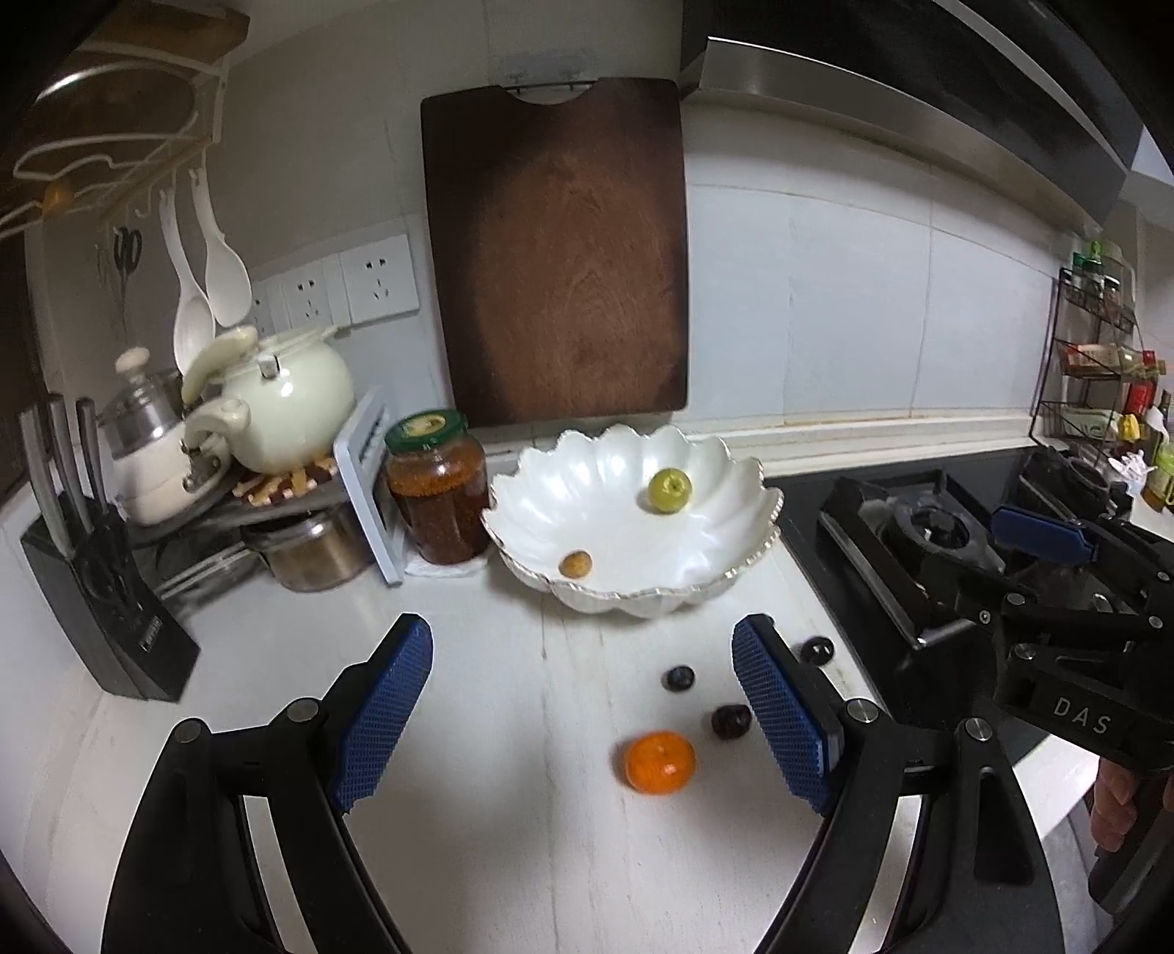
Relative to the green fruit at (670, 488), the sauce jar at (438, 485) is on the left in the image.
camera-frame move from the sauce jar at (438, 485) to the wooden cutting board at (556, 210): 10.5 centimeters to the right, 27.6 centimeters up and 1.1 centimeters back
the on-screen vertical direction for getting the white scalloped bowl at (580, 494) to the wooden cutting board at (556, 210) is up
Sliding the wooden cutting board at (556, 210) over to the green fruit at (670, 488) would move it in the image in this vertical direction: down.
